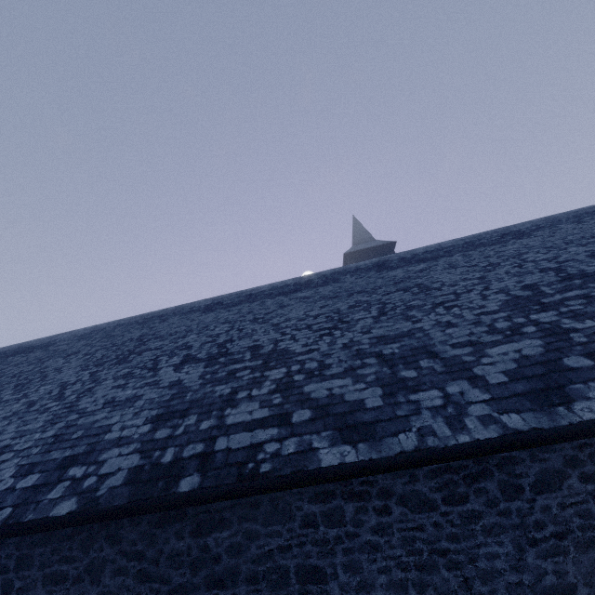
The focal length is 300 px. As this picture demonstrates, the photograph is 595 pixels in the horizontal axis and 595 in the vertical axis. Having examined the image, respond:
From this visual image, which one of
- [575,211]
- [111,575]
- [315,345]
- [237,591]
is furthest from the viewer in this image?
[575,211]

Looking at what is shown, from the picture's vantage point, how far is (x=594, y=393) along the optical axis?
4094 mm

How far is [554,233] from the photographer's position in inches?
403

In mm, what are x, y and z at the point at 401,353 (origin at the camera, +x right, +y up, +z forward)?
(2129, -1155, 6109)

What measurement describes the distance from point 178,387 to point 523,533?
650 cm

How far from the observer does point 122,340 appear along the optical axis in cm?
1103

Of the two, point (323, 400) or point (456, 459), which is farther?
point (323, 400)

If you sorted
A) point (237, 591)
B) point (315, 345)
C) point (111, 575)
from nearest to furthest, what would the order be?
point (237, 591) → point (111, 575) → point (315, 345)

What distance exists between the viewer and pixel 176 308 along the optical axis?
12.9 meters

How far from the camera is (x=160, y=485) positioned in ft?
14.7

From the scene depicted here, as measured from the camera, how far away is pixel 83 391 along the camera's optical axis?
7852 millimetres

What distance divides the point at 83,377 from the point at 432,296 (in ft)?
33.8

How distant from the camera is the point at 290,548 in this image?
396 cm

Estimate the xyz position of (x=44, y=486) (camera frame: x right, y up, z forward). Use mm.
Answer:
(-4341, -3242, 5098)

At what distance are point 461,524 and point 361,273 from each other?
29.0 feet

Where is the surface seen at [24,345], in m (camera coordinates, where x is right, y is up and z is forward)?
(-12.41, -2.18, 13.53)

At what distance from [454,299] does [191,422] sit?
6819 mm

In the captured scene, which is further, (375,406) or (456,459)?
(375,406)

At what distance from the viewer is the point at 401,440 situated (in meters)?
4.18

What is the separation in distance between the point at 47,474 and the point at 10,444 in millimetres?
2088

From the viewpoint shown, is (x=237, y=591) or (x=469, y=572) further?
(x=237, y=591)

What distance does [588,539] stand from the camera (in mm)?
3494

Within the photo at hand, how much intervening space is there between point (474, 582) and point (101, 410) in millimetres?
7399
